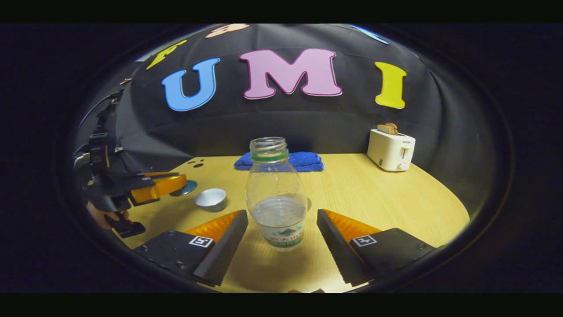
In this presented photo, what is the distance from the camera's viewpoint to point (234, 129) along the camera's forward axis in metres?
0.558

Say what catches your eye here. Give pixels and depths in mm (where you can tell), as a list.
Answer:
- lid [185, 188]
- uncovered teacup [211, 199]: 328 mm
- clear water bottle [276, 198]

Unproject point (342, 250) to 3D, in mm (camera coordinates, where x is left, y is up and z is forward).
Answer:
(-43, -65, 68)

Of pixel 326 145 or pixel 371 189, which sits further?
pixel 326 145

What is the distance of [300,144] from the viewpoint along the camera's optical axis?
1.983 feet

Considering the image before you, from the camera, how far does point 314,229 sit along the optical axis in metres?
0.235

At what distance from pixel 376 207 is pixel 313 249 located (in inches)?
8.08

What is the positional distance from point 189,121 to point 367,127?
85.5cm

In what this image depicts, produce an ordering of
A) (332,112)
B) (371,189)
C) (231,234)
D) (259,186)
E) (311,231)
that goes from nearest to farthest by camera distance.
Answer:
(231,234) → (259,186) → (311,231) → (371,189) → (332,112)

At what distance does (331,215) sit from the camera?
12.7 cm

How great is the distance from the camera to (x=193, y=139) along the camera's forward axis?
0.570 metres

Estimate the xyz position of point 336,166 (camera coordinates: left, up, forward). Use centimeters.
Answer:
(-21.9, 1.3, 50.1)

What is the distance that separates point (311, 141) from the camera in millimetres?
590

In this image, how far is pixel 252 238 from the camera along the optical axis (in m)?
0.218

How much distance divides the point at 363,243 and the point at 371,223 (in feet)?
0.722

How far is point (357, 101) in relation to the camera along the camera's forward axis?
0.408 m

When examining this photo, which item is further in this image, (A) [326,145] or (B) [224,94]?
(A) [326,145]

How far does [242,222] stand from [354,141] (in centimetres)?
62.1
